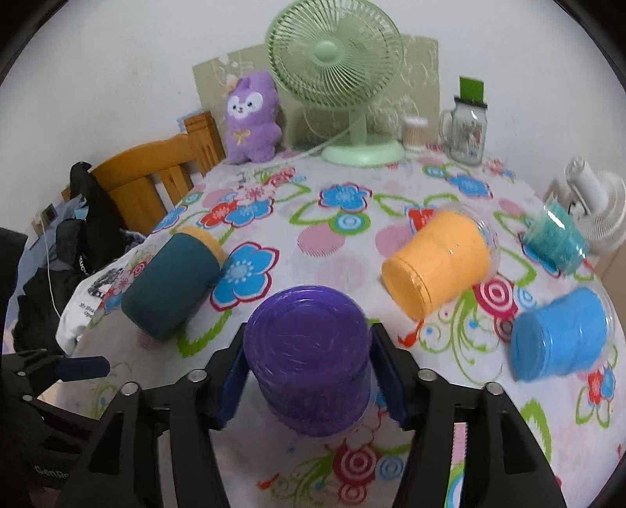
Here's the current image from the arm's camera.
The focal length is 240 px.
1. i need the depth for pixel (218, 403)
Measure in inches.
Somewhere near 2.6 inches.
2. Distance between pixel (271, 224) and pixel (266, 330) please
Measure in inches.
About 8.9 inches, straight-line.
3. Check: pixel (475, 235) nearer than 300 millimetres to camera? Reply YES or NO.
YES
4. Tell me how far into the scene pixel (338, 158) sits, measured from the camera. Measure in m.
It's about 0.428 metres away.
